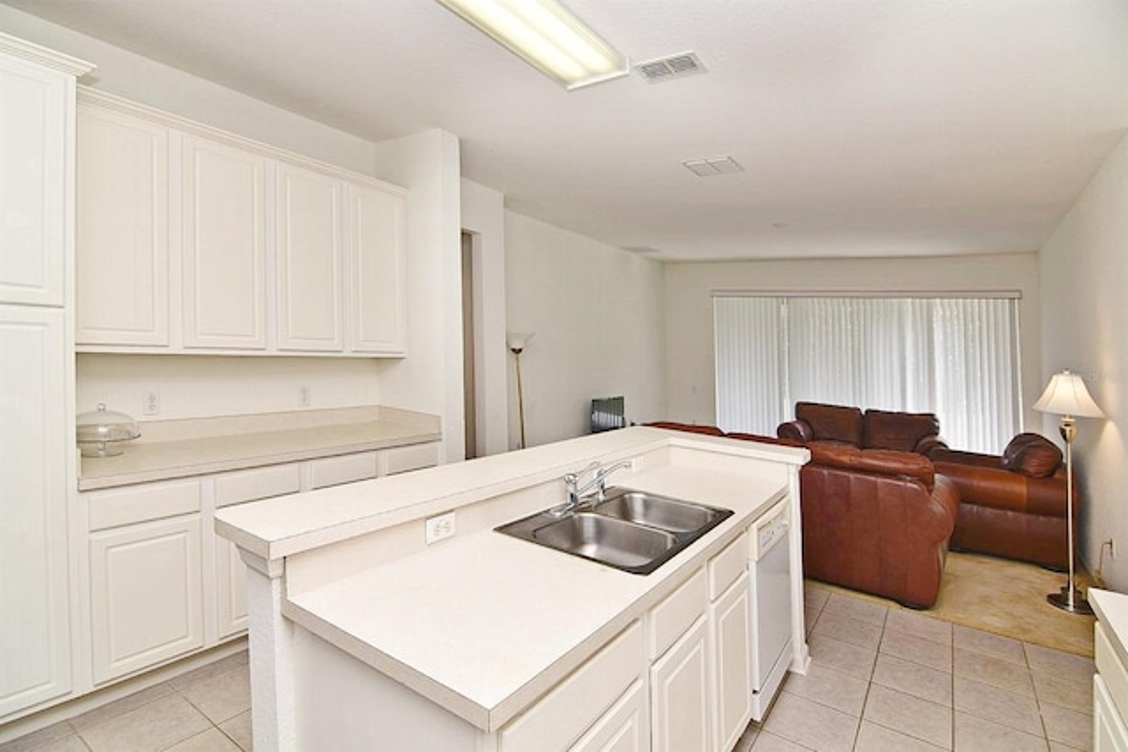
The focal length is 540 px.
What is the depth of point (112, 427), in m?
2.395
